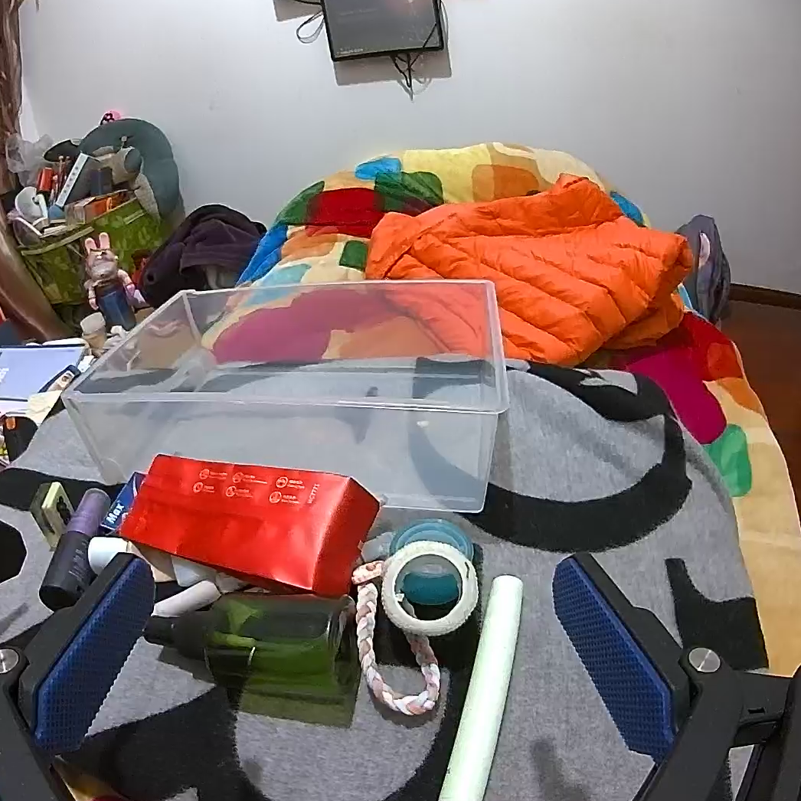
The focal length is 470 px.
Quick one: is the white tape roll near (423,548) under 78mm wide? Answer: Yes
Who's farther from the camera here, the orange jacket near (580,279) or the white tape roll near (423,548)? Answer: In this photo, of the orange jacket near (580,279) and the white tape roll near (423,548), the more distant one is the orange jacket.
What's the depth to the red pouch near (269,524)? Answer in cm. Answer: The distance from the camera to the red pouch near (269,524) is 20.4cm.
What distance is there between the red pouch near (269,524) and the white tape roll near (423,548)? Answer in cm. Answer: The distance of the red pouch near (269,524) from the white tape roll near (423,548) is about 6.9cm.
